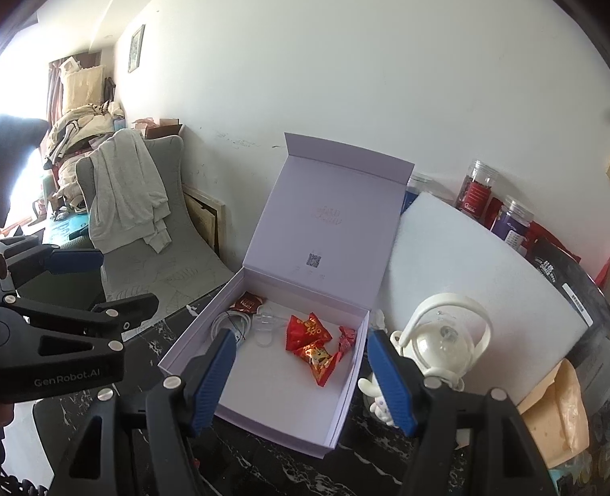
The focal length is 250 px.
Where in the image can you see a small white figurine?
[377, 395]

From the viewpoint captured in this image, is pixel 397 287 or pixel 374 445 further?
pixel 397 287

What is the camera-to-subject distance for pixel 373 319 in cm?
37.3

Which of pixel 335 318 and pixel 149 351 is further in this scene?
pixel 335 318

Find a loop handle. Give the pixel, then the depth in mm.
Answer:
[442,343], 203 mm

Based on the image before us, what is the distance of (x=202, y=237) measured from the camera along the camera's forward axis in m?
1.045

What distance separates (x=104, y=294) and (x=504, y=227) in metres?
1.319

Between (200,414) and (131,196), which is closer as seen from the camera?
(200,414)

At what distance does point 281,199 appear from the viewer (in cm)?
42.7

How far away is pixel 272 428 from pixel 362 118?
58.2cm

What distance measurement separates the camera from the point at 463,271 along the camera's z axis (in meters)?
0.272

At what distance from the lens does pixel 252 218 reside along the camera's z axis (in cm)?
85.1

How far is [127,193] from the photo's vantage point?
700 millimetres

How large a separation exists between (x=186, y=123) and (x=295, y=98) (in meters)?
0.636

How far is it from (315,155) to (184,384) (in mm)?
423

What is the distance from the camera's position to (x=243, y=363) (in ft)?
1.041

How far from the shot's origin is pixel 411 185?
16.56 inches

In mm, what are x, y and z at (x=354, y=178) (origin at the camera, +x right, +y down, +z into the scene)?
(86, -123, 417)

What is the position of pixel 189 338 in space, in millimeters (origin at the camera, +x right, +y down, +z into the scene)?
(-156, 120, 291)
